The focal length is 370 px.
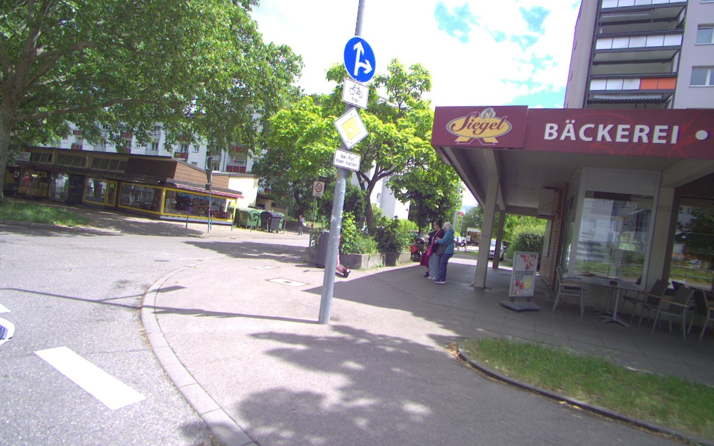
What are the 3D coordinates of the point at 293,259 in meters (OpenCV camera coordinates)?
(-2.26, 0.90, 12.81)

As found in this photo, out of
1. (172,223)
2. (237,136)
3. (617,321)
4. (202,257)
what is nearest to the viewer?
(617,321)

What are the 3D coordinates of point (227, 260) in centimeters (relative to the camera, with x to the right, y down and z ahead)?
(-397, 80, 1116)

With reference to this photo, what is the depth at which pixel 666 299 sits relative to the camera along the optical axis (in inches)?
317

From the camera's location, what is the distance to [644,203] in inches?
368

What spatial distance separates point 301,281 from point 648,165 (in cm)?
803

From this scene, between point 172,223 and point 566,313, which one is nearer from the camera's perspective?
point 566,313

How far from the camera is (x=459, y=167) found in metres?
8.91

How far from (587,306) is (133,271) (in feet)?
33.4

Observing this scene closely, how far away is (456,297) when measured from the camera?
26.9ft

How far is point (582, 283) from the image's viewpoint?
26.0 ft

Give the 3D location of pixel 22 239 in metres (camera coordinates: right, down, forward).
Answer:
(-9.74, 0.18, 10.63)

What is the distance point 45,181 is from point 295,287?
39575 millimetres

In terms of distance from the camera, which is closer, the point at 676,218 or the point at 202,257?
the point at 676,218

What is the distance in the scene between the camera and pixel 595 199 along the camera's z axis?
1051 centimetres

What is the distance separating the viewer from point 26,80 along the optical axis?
682 inches

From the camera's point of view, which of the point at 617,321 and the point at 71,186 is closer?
the point at 617,321

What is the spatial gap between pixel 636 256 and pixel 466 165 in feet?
34.0

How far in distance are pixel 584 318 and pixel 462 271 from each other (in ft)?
21.0

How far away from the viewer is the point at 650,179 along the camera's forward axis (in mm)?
8255

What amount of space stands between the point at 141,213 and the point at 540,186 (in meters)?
23.2

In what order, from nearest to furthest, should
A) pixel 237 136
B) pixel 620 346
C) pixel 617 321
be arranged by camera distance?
pixel 620 346, pixel 617 321, pixel 237 136

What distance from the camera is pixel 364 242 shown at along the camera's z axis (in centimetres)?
1137
